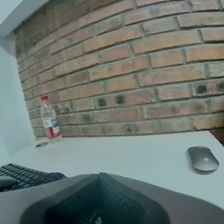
Which is more close to camera, pixel (100, 162) or pixel (191, 113)?
pixel (100, 162)

Nearer to camera: pixel (211, 92), or pixel (39, 18)?
pixel (211, 92)

Estimate the distance from the camera to pixel (95, 41). In centimetres, please.
46.5

dist pixel (211, 92) to pixel (191, 113) in centimetres?
10.7

Distance of pixel (120, 103) from the lens in centimetres?
49.0

What distance separates pixel (16, 157) from the camera in centimetres?
45.1

